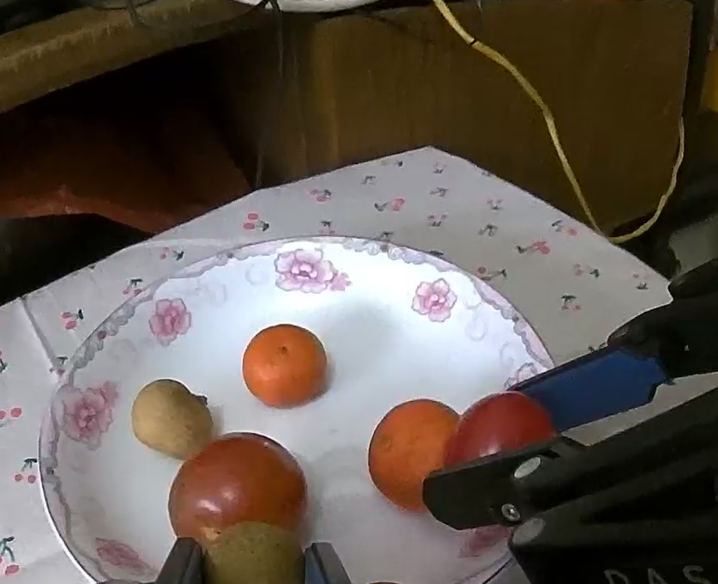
1. Which is further into the scene, the white floral plate seen at (335, 293) or the small red tomato seen at (498, 426)?
white floral plate
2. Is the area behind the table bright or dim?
Dim
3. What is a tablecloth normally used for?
It is used to cover and protect a table.
4. Give the depth of the larger red tomato seen at (237, 486) relative to the camera. Give it in meters.
0.171
5. Give me the range from the camera to the small brown-green fruit seen at (254, 572). Give it in meters.
0.134
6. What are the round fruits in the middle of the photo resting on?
A white plate with pink flowers
